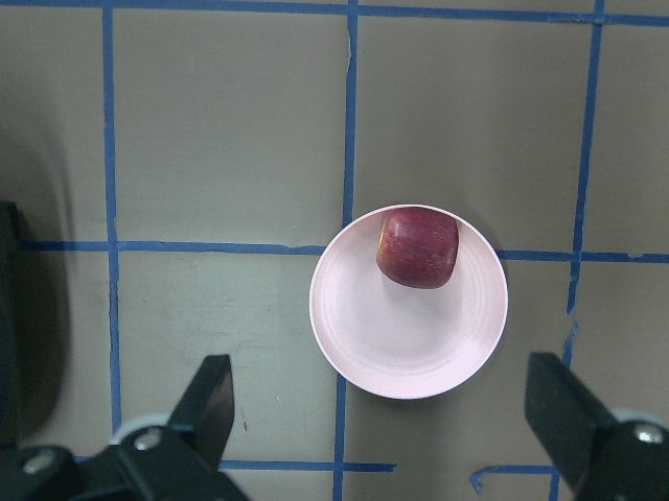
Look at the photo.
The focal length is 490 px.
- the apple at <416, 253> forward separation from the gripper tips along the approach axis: 26.9 centimetres
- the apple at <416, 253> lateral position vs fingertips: 4.6 centimetres right
